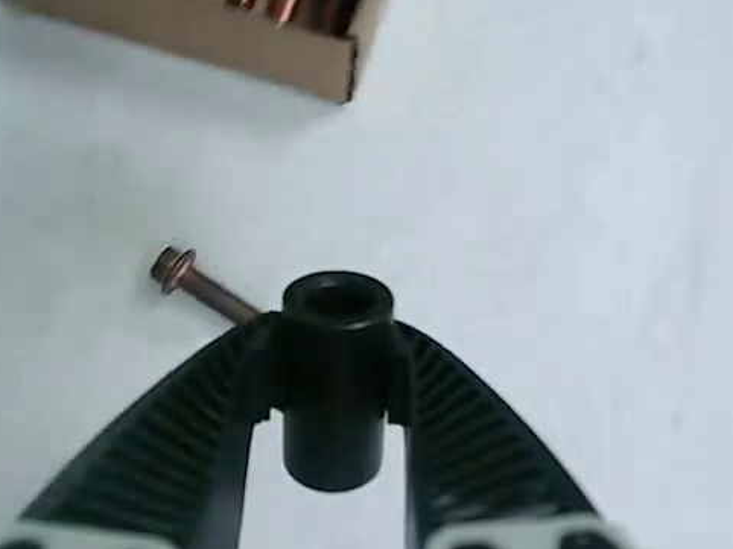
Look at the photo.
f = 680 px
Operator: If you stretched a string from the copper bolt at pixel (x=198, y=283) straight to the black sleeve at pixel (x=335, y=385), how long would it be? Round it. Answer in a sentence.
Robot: My estimate is 14 cm.
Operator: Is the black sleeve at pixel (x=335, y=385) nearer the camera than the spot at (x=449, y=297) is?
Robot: yes
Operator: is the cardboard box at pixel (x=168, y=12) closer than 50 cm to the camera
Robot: yes
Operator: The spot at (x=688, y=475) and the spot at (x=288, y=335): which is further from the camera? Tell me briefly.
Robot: The spot at (x=688, y=475), I'd say.
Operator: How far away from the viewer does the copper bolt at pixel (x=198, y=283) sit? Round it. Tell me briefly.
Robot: 25 cm.
